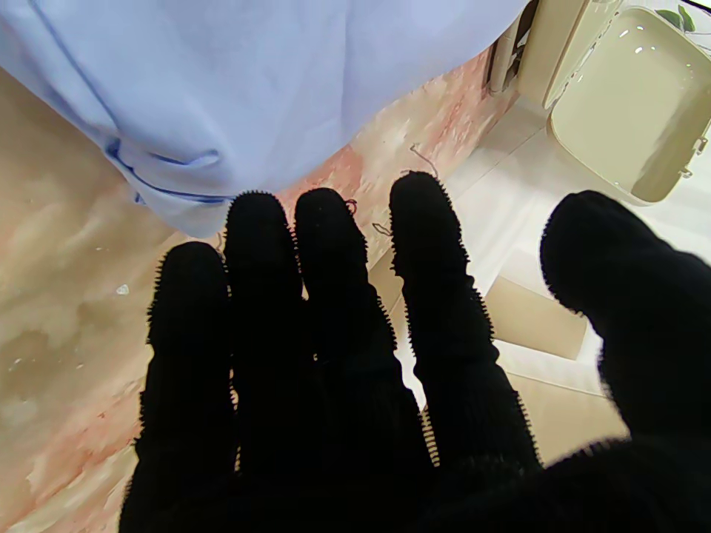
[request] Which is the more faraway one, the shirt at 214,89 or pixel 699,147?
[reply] Pixel 699,147 is further away.
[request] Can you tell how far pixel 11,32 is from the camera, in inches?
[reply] Somewhere near 3.4 in.
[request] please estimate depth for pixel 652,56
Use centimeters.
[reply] Pixel 652,56 sits about 59.9 cm away.
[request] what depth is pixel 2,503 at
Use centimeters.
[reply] Estimated at 20.7 cm.
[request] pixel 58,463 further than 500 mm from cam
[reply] no
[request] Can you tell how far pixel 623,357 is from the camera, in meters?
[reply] About 0.065 m from the camera.
